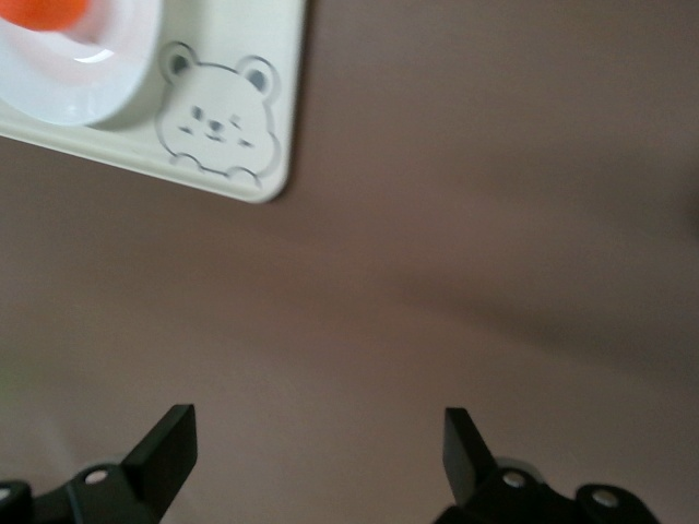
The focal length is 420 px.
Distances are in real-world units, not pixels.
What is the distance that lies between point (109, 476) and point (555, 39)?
300mm

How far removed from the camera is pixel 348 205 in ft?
1.082

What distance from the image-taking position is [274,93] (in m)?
0.309

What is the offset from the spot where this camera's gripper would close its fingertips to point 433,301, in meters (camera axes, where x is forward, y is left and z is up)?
(0.177, -0.076, 0.029)

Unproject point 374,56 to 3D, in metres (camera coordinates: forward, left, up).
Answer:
(0.283, -0.015, 0.140)

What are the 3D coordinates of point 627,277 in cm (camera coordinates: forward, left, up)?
(29.1, -19.1, -1.0)

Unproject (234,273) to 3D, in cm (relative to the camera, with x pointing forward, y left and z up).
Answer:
(38.8, 10.8, -0.9)

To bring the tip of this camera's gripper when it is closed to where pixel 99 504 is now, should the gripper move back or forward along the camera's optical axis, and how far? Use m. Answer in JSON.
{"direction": "back", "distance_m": 0.070}

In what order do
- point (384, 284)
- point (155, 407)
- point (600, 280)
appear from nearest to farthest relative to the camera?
point (600, 280) → point (384, 284) → point (155, 407)

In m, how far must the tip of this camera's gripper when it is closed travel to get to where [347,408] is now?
0.261

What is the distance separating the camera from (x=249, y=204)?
35.5cm

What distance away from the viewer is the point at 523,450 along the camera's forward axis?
371 mm

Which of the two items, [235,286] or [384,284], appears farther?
[235,286]

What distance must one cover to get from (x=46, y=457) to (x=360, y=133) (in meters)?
0.679

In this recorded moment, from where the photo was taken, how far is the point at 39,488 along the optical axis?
0.668 meters

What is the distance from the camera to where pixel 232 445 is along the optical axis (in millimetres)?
484

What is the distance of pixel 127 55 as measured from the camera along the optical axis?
1.061 feet

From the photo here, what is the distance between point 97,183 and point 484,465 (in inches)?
16.47

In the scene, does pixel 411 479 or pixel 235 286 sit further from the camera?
pixel 411 479

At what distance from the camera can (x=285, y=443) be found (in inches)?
17.97

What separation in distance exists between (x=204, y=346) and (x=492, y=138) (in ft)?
1.101

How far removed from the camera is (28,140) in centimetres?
40.5

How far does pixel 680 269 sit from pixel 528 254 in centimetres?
9.6

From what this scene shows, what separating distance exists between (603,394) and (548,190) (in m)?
0.172

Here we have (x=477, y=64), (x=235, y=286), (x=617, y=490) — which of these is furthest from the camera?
(x=235, y=286)

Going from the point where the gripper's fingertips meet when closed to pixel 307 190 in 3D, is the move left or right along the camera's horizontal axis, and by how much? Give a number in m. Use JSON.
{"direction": "left", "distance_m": 0.025}

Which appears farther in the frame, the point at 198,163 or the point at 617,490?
the point at 198,163
